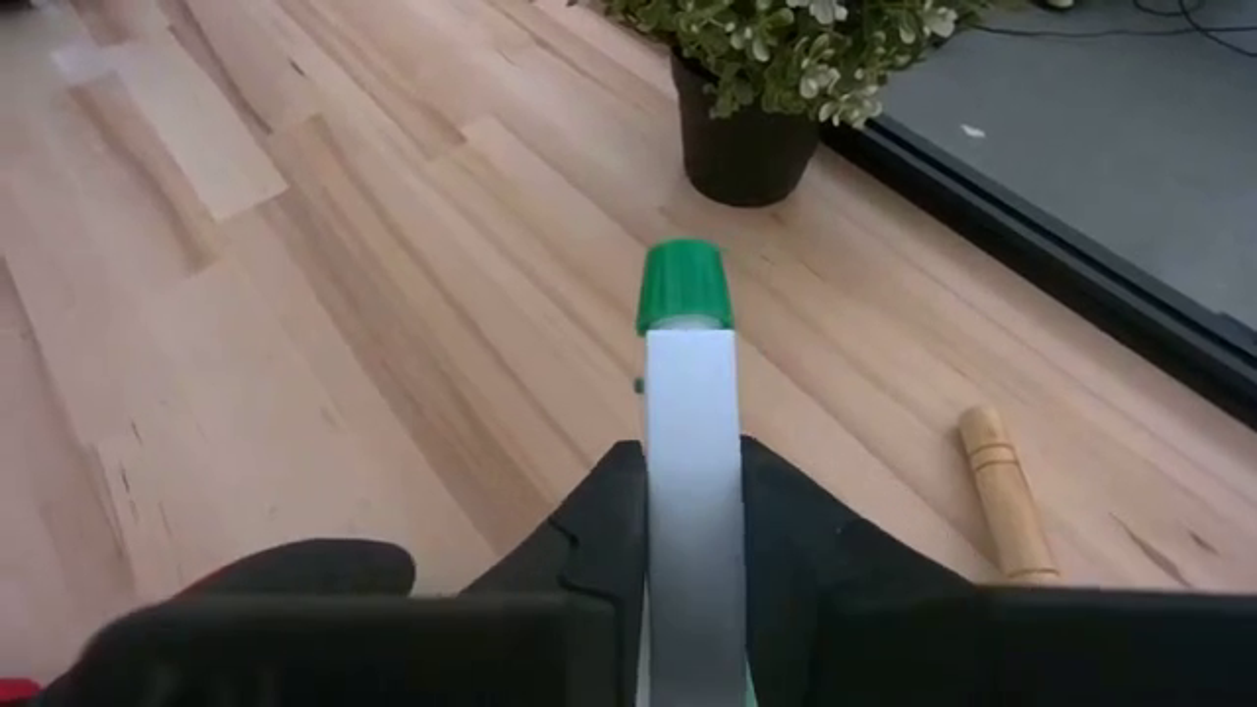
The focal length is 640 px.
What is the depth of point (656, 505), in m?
0.09
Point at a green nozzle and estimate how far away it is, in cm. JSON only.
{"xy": [684, 289], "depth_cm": 10.3}
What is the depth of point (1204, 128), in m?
1.64
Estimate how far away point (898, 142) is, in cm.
34.6
